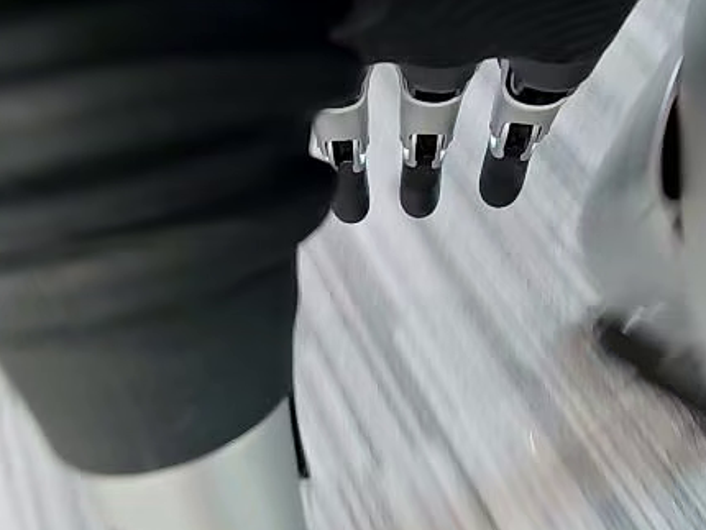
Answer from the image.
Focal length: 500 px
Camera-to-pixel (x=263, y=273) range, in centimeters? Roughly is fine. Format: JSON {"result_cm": 6}
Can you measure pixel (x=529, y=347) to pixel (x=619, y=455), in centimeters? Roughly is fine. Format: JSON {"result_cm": 14}
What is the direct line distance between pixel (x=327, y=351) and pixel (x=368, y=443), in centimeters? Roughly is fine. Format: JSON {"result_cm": 13}
